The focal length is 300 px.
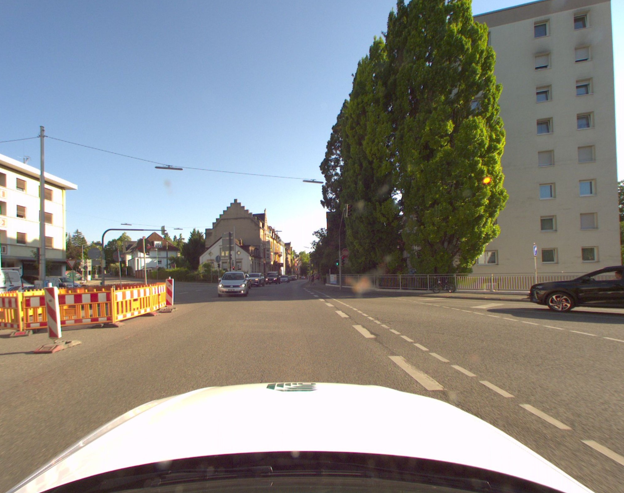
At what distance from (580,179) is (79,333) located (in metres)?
35.5

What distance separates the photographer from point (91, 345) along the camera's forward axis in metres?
5.91

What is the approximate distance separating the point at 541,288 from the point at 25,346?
627 inches

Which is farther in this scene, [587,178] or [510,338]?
[587,178]

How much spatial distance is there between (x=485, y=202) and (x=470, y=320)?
1344 cm

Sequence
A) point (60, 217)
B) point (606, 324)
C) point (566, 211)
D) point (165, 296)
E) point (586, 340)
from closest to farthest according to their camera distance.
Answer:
point (586, 340) → point (606, 324) → point (165, 296) → point (566, 211) → point (60, 217)

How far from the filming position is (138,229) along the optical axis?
25.9 m

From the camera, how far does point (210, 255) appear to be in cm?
6242

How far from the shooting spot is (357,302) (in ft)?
46.9

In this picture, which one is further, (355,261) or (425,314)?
(355,261)

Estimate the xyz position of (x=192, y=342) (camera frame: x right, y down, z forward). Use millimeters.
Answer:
(-2596, 2035, 6139)

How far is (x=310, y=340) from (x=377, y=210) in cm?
1843

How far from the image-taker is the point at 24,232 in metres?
29.3

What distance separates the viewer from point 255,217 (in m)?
74.7

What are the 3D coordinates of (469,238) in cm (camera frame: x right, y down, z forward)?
(1015, -43, 2077)

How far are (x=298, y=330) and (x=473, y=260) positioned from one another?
63.4 ft

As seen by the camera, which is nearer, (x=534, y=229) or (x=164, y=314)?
(x=164, y=314)

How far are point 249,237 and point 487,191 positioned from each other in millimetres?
60646

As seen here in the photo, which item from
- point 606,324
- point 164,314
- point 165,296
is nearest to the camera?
point 606,324

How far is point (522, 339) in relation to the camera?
643 centimetres

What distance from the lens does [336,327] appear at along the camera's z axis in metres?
7.81

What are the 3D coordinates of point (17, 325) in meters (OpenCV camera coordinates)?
(-7.86, 2.07, 7.23)

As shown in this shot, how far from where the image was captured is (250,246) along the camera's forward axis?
209ft
